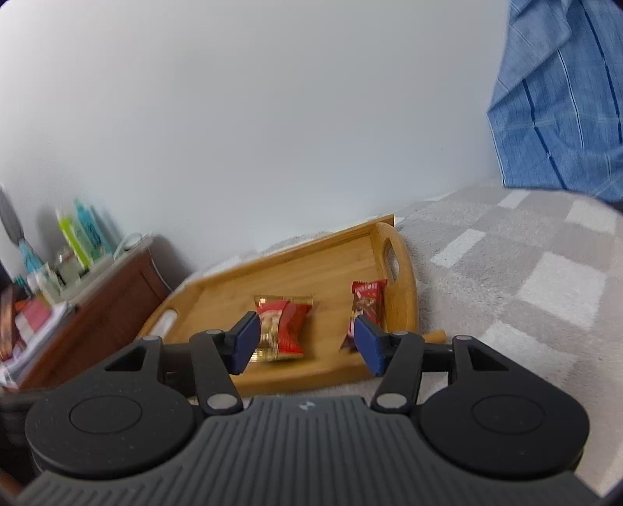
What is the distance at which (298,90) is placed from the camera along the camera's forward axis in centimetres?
48.5

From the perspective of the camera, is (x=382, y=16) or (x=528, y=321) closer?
(x=528, y=321)

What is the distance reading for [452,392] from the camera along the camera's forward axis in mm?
56

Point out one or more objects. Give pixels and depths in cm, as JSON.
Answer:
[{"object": "grey checked blanket", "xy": [518, 295], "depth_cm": 20.8}]

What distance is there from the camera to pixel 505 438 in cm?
3.8

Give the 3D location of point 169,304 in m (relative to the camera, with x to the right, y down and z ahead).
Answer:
(-0.222, 0.091, 0.422)

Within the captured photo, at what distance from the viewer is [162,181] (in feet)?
2.022

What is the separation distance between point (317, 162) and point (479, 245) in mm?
350

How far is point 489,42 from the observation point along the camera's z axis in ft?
1.198

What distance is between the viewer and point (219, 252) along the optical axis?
0.687 m

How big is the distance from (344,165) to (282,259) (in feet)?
0.754

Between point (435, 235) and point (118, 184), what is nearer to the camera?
point (435, 235)

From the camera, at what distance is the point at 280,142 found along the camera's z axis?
540 millimetres

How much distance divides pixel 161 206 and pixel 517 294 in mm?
722

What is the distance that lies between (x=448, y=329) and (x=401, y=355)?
0.167 m

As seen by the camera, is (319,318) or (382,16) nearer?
(319,318)

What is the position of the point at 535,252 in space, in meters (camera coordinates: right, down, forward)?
(0.244, 0.004, 0.243)

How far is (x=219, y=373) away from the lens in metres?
0.068
